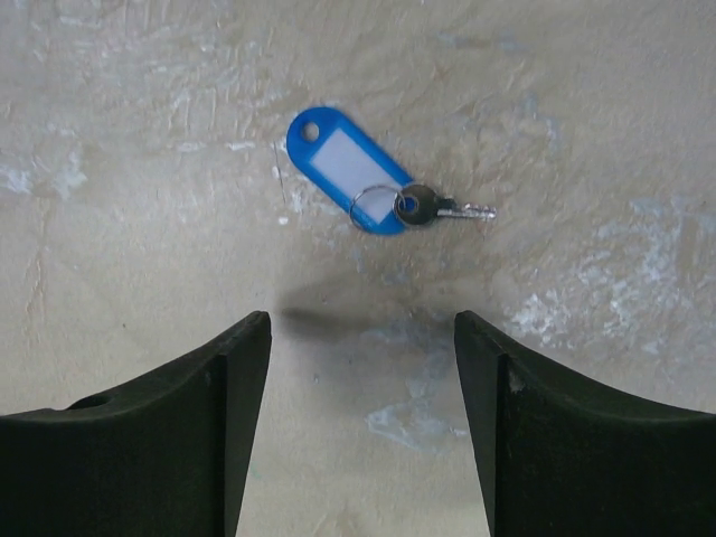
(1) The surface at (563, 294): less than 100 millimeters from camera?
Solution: No.
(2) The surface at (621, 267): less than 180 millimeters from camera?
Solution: Yes.
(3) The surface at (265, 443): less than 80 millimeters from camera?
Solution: No.
